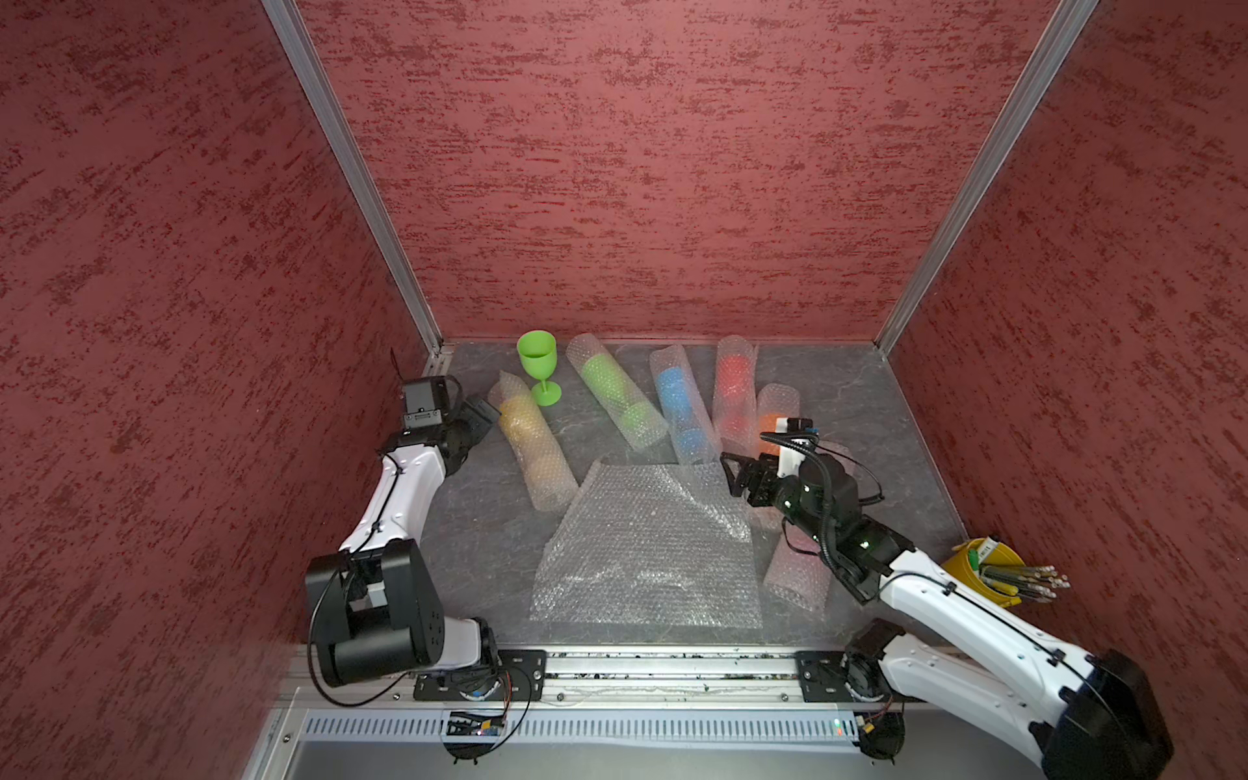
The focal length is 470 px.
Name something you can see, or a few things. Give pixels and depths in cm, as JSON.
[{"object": "clear bubble wrap sheet", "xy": [631, 532], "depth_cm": 90.6}, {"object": "bright green wine glass", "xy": [538, 349], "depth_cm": 104.3}, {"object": "yellow glass in bubble wrap", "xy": [549, 473], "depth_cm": 89.6}, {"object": "red glass in bubble wrap", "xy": [734, 391], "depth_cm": 103.9}, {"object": "green glass in bubble wrap", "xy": [637, 422], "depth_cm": 98.4}, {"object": "blue glass in bubble wrap", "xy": [691, 426], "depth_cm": 97.6}]
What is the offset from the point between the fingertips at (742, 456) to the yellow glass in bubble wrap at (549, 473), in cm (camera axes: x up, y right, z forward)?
-4.6, -34.8, 9.1
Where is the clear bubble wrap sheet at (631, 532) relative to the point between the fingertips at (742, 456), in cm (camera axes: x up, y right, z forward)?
-16.1, -19.2, 10.0
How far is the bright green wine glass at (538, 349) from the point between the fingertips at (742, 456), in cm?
50.8
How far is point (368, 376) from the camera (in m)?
0.98
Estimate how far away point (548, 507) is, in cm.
92.7
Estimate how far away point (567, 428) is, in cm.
106.2
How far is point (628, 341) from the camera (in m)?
1.26
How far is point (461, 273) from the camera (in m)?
1.10
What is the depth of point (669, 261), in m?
1.06
